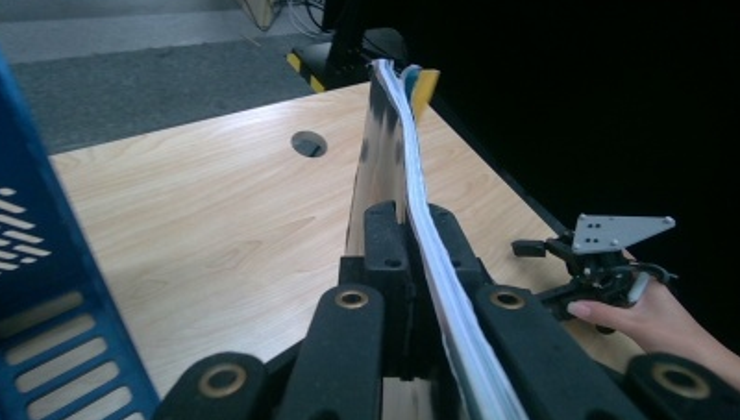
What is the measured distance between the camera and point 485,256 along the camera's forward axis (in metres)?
0.526

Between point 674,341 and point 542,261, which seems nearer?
point 674,341

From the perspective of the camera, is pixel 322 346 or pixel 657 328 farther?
pixel 657 328

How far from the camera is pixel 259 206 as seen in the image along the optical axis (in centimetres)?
45.8

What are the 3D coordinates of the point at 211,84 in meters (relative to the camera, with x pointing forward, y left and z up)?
(1.416, 0.562, 0.446)

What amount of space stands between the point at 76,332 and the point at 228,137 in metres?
0.269

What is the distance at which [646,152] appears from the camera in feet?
3.550

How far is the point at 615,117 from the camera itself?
3.696 feet

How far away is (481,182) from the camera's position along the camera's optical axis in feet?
2.003

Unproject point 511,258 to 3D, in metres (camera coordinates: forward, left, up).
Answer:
(0.537, -0.189, -0.064)

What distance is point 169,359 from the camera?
33.7 cm

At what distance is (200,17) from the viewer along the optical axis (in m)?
1.616

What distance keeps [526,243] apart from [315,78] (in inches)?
51.59

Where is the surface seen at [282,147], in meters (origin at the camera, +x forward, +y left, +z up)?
(0.522, 0.115, 0.082)

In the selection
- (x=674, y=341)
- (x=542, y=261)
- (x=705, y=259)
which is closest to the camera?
(x=674, y=341)

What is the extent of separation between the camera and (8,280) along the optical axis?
0.965 feet

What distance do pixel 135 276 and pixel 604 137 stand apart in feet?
4.026

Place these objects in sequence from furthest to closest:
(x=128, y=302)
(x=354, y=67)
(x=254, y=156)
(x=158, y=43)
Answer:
(x=354, y=67)
(x=158, y=43)
(x=254, y=156)
(x=128, y=302)

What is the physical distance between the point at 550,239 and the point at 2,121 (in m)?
0.519

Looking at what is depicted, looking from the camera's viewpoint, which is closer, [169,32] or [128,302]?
[128,302]

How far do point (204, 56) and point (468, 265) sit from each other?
1.652 meters

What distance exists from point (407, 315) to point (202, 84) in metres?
1.519

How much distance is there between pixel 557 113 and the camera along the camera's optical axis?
49.62 inches
